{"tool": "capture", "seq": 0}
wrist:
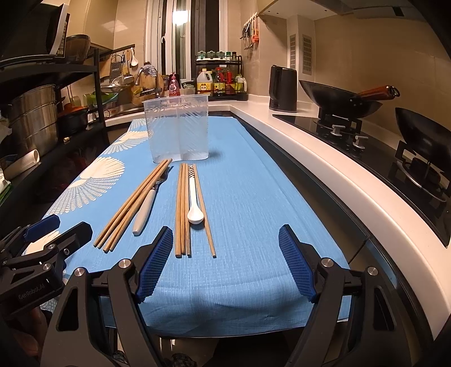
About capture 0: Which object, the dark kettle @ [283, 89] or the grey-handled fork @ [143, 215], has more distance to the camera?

dark kettle

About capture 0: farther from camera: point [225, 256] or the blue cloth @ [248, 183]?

blue cloth @ [248, 183]

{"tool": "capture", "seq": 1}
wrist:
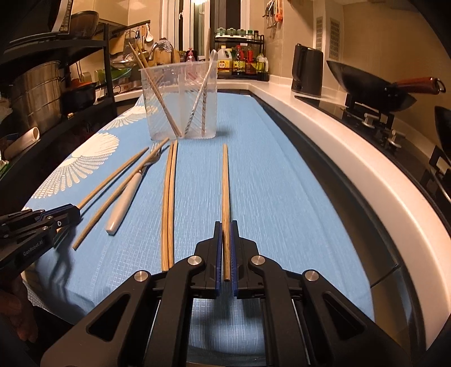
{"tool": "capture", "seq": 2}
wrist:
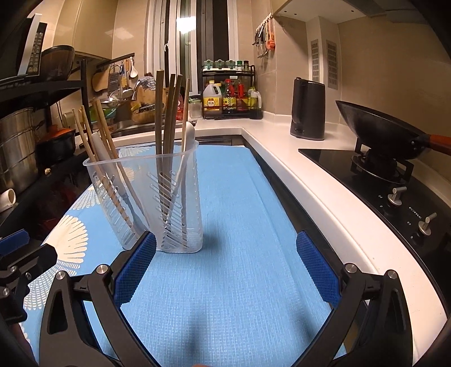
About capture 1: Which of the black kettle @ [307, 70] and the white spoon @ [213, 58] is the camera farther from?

black kettle

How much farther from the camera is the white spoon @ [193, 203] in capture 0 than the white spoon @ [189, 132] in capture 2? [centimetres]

7.3

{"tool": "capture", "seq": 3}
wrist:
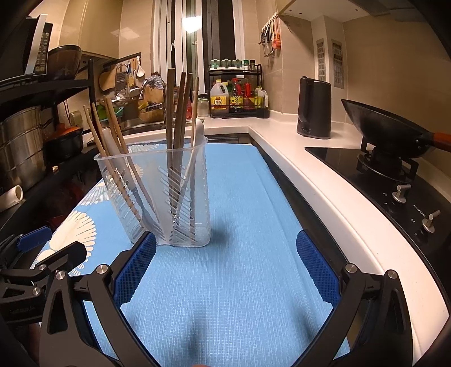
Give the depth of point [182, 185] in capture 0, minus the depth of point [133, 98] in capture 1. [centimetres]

-51.5

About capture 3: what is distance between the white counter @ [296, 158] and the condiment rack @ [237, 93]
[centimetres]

90.4

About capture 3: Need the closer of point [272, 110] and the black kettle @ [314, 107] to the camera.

black kettle @ [314, 107]

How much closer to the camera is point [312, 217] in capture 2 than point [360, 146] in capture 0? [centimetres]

4.8

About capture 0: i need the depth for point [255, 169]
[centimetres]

36.0

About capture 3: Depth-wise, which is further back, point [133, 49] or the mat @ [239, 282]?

point [133, 49]

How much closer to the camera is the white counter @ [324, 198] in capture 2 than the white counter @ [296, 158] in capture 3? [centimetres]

15.2

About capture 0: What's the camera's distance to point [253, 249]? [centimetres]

19.4

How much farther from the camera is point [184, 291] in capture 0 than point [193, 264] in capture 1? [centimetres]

7.1

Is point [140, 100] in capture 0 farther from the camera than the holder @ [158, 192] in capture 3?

yes

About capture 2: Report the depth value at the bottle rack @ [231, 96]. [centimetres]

110.4

